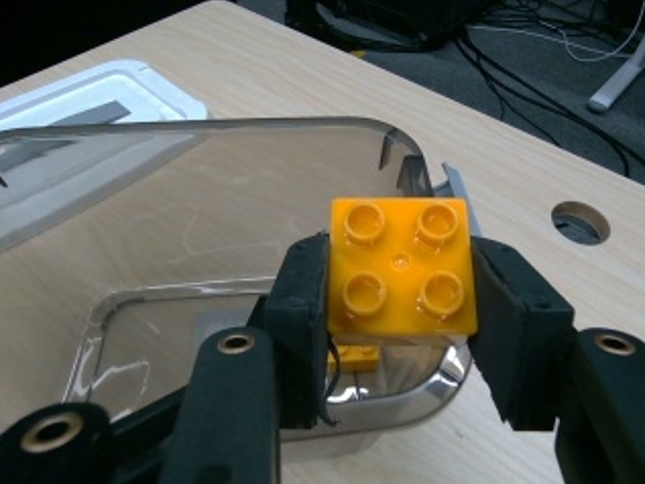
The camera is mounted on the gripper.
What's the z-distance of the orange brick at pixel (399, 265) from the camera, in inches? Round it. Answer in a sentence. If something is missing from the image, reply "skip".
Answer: Measured from the camera, the orange brick at pixel (399, 265) is 4 inches away.
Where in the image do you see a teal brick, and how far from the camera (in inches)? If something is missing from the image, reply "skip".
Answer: skip
